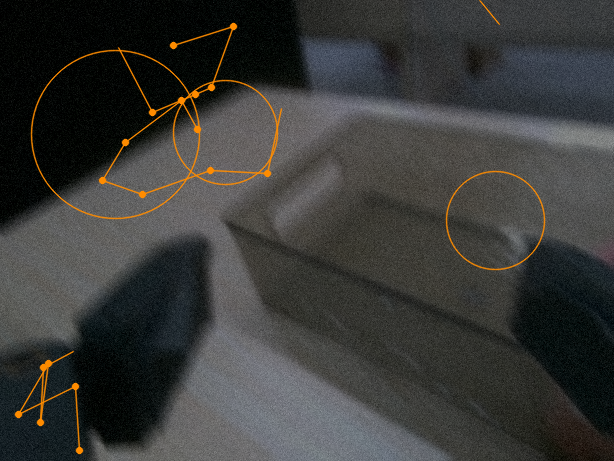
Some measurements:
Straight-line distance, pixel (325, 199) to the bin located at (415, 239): 78 millimeters.
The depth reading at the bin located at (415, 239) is 322 millimeters.
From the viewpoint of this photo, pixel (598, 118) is 1578 millimeters away.
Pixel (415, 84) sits 1735 millimeters from the camera.
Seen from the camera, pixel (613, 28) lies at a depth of 1229 millimeters.
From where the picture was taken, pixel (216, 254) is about 358 millimeters away.
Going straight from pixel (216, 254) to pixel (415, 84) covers 1610 millimeters.
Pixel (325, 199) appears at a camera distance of 333 millimeters.
